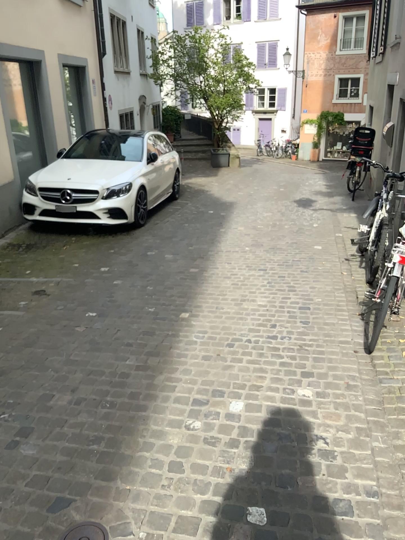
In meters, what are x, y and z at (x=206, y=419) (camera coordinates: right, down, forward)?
(0.03, 0.84, 2.44)

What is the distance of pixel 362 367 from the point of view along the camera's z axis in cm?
295

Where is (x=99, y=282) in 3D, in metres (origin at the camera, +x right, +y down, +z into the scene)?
(-1.03, 0.19, 4.57)

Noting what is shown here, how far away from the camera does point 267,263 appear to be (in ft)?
16.2

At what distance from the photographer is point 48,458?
2174mm

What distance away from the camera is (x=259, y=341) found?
130 inches

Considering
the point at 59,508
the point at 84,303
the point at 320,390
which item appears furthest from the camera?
the point at 84,303

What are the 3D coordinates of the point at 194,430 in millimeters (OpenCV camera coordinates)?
(-39, 867, 2363)

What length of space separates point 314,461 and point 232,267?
2.87 metres

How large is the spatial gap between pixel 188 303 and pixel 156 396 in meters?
1.43

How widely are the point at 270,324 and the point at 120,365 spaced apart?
1.23m

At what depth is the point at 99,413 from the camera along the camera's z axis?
2.51 metres

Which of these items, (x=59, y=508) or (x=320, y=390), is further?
(x=320, y=390)

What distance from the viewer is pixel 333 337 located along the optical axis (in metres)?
3.35

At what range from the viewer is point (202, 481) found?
203 cm

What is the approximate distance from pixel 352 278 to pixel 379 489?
2.74m

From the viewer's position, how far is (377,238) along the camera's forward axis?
4449mm

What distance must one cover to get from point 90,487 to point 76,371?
104cm

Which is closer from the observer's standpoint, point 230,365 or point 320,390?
point 320,390

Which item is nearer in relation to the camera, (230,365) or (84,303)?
(230,365)

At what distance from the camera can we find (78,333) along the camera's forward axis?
3.49 meters

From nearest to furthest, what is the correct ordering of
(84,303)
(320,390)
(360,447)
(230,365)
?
(360,447) < (320,390) < (230,365) < (84,303)

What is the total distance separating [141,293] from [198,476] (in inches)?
94.4
